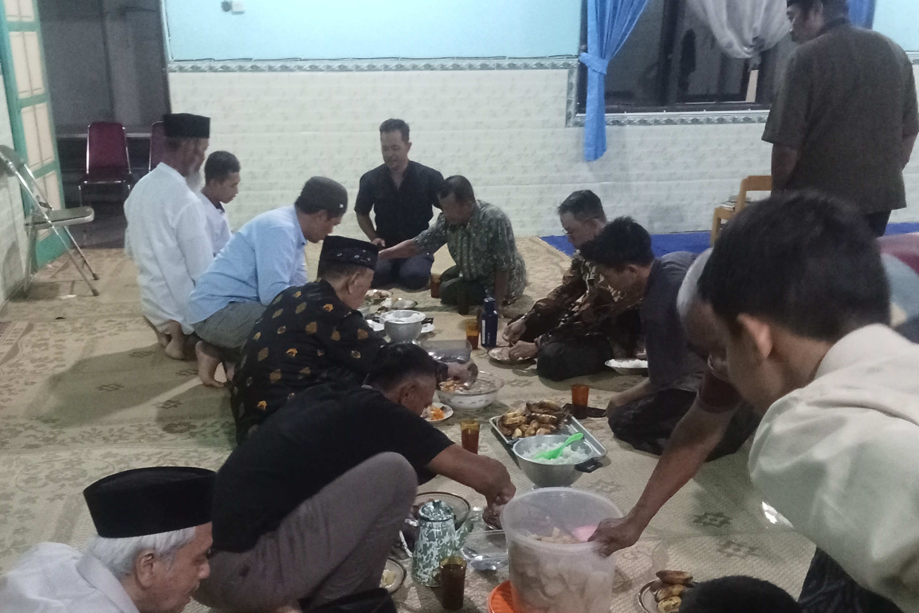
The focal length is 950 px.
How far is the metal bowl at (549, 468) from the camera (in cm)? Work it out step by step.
Opposite edges: (515, 454), (593, 450)
Physical size ≈ 25.9 cm
Size in the image = √((593 - 515)² + (454 - 450)²) = 78 px
Depth = focal length × physical size / size in the image = 950 × 25.9 / 78 = 315.4 cm
